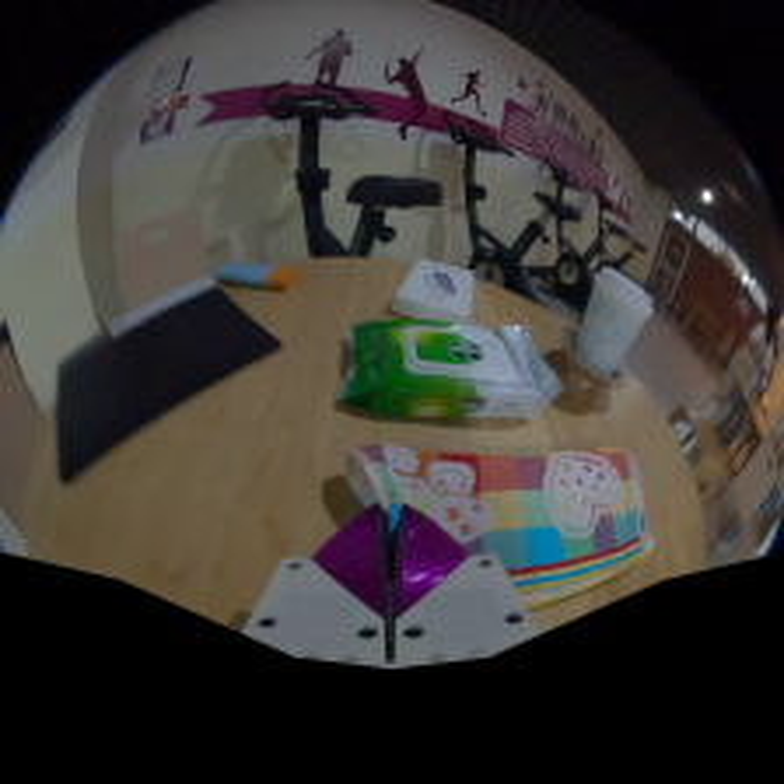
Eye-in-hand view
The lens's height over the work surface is twenty-one centimetres.
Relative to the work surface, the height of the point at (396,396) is two centimetres.
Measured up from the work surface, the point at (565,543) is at two centimetres.
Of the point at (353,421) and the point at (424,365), the point at (353,421) is lower.
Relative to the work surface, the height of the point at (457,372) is four centimetres.
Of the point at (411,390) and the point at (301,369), the point at (411,390) is higher.
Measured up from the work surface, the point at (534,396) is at three centimetres.
